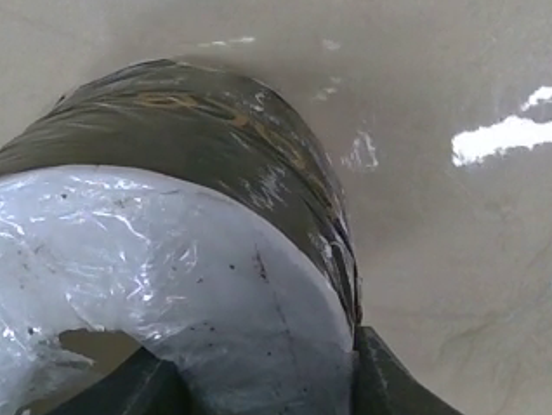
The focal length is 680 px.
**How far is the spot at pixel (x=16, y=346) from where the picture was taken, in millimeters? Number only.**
118

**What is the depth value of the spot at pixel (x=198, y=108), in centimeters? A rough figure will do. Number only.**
15

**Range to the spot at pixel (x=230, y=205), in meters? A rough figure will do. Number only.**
0.11

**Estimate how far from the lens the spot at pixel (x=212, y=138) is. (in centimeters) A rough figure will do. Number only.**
13

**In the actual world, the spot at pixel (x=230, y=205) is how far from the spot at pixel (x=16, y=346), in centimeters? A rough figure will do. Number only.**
5

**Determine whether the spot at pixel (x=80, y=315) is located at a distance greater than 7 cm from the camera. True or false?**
true

